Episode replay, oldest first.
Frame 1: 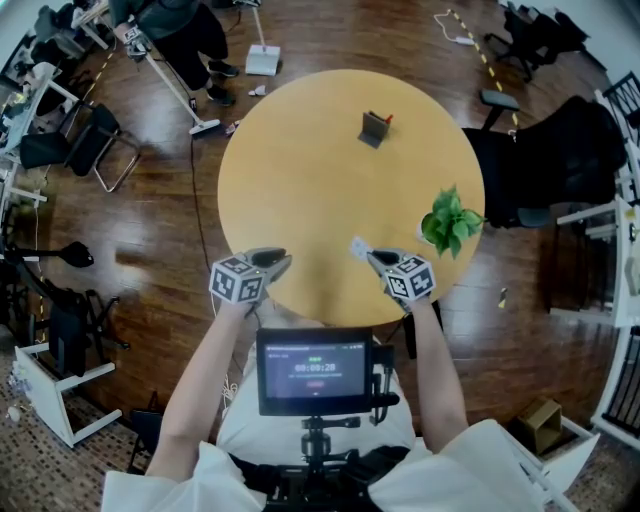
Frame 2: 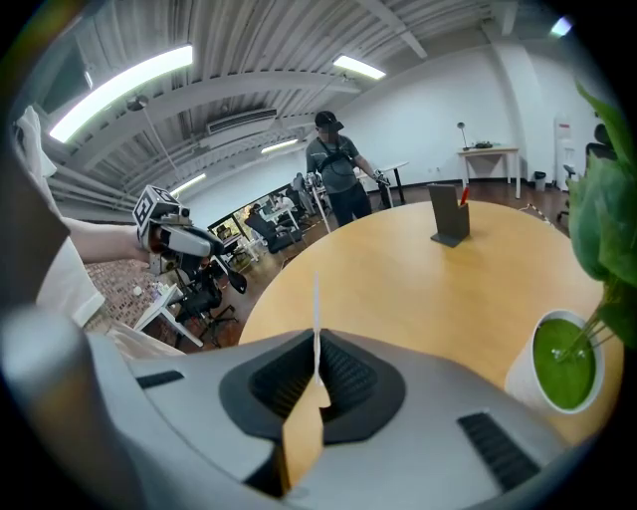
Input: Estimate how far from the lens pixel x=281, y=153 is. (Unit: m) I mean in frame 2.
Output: ~4.57 m
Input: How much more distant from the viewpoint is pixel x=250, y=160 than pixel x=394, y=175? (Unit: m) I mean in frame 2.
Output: ~0.66 m
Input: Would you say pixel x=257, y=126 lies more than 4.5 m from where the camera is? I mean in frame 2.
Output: No
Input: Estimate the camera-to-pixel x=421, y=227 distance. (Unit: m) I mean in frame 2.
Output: ~0.46 m
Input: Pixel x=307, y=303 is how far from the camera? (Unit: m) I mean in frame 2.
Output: ~0.41 m
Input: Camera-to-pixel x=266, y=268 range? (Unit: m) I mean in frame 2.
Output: ~2.89 m
